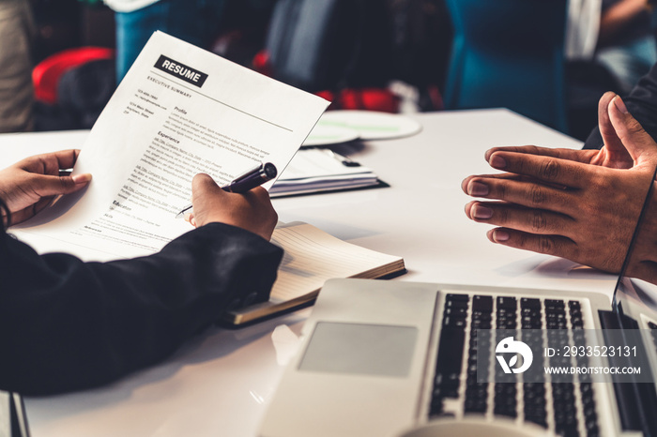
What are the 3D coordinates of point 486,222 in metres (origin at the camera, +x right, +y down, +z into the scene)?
(0.18, 0.00, 0.69)

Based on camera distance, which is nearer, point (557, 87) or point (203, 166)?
point (203, 166)

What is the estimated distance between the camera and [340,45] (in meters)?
1.88

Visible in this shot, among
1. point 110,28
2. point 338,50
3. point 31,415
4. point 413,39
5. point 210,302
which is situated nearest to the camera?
point 31,415

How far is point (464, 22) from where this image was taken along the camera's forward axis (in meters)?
2.08

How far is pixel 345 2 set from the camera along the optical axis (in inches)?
71.4

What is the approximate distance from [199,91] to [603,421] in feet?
1.88

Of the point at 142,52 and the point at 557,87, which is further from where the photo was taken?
the point at 557,87

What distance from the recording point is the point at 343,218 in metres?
0.86

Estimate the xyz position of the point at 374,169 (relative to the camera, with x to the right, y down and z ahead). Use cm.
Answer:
(8, -9, 109)

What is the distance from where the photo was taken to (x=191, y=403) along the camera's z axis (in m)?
0.46

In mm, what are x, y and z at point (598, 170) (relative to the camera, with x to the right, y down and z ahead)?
(303, -54, 688)

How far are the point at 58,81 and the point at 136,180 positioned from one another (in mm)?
2518

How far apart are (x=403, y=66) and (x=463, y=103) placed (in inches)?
35.4

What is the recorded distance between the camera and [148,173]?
758 millimetres

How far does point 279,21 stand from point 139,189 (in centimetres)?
163

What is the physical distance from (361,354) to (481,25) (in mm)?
1809

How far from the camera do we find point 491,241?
753 mm

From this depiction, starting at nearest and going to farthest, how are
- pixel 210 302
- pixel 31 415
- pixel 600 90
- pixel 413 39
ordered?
1. pixel 31 415
2. pixel 210 302
3. pixel 600 90
4. pixel 413 39

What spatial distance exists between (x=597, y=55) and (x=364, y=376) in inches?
116

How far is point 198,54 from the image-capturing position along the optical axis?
77 centimetres

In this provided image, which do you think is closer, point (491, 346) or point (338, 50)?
point (491, 346)

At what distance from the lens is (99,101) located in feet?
8.66
